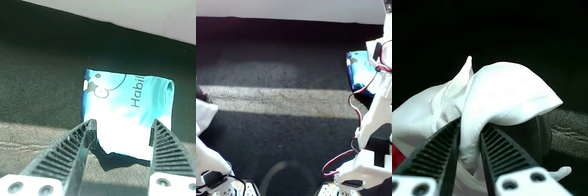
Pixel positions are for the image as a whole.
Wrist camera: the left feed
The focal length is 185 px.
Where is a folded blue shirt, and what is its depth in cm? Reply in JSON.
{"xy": [131, 107], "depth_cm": 35.4}
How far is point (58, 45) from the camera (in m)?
0.41
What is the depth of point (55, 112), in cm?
35.5
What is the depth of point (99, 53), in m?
0.42
